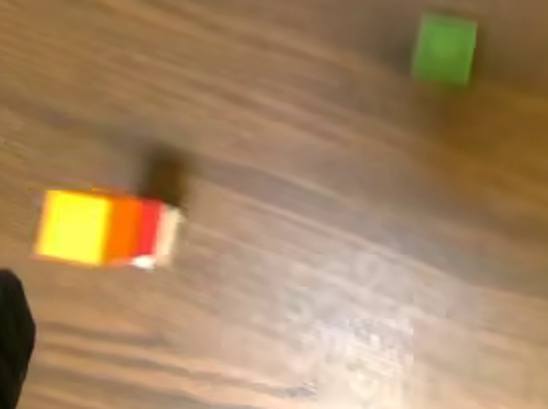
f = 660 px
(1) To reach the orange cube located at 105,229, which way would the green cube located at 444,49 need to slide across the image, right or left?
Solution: left
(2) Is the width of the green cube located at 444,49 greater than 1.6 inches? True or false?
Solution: false
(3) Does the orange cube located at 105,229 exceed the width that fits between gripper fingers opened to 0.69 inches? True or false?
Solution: true
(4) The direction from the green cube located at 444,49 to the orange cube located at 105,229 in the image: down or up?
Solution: down
